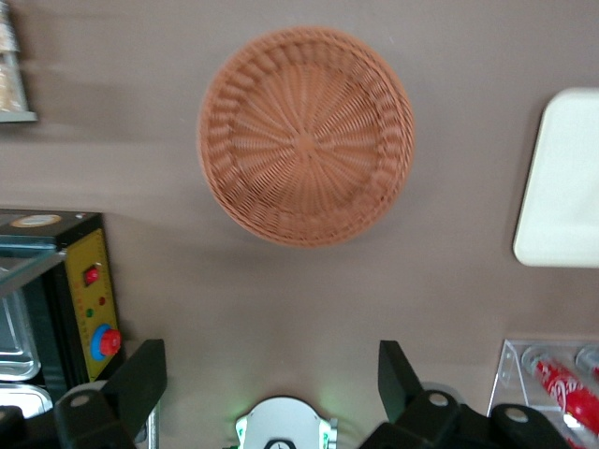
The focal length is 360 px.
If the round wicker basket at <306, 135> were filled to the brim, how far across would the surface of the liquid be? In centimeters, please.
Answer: about 27.4 centimeters
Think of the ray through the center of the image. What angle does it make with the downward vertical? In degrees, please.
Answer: about 18 degrees
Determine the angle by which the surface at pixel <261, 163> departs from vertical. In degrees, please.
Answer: about 89 degrees
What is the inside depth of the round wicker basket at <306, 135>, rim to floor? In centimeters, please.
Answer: about 4.5 centimeters
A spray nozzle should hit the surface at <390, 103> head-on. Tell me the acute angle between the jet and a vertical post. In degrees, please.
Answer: about 62 degrees
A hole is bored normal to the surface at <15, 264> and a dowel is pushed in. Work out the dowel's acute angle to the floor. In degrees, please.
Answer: about 3 degrees
